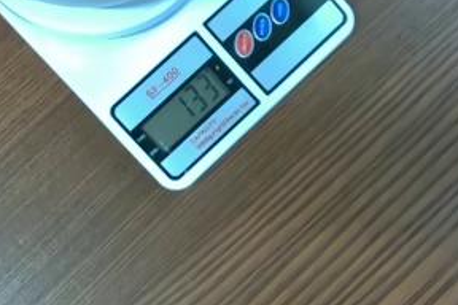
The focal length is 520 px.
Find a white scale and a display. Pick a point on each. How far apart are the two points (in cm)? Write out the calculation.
White scale: at (182, 64), depth ≈ 29.2 cm
Display: at (202, 92), depth ≈ 29.5 cm
Offset across the image ≈ 2.0 cm
Depth offset = 29.5 - 29.2 = 0.3 cm
Total distance = √(offset across the image² + depth offset²) = √(2.0² + 0.3²) = 2.0 cm
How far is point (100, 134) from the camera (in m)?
0.310
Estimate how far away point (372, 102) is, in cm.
31.6
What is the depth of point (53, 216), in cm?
30.6
